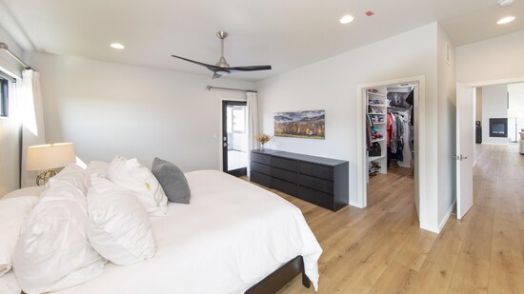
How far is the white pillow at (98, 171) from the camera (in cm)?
196.9
